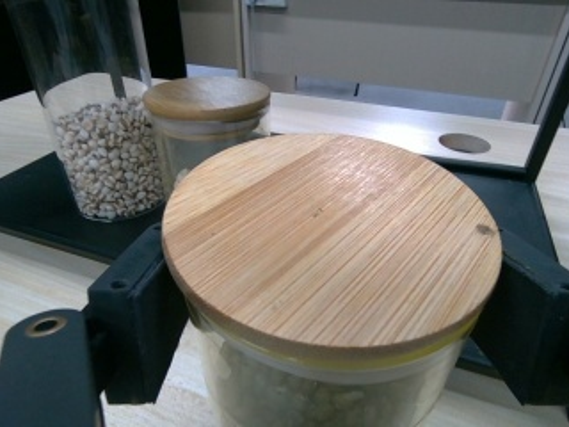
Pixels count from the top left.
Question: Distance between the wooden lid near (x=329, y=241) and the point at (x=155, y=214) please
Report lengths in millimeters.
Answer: about 243 millimeters

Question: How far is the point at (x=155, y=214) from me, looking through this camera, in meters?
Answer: about 0.29 meters

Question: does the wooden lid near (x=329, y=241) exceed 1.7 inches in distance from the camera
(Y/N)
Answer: Y

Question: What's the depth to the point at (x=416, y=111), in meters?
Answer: about 0.53 meters

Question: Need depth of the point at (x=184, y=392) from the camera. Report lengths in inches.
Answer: about 7 inches

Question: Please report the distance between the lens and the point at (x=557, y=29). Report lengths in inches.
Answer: about 57 inches

